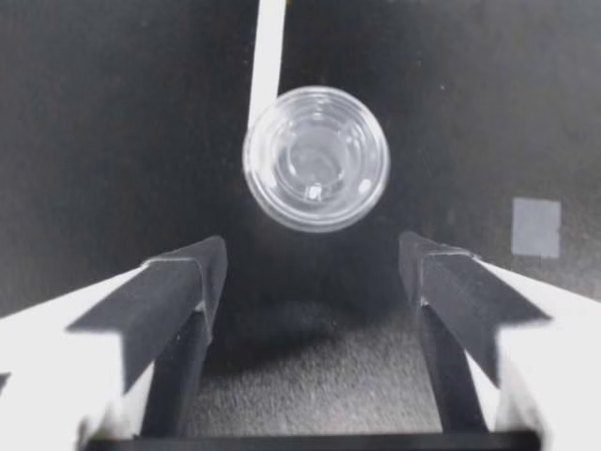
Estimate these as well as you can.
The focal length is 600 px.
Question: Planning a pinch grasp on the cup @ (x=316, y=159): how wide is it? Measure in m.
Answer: Approximately 0.05 m.

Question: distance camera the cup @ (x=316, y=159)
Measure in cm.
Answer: 21 cm from the camera.

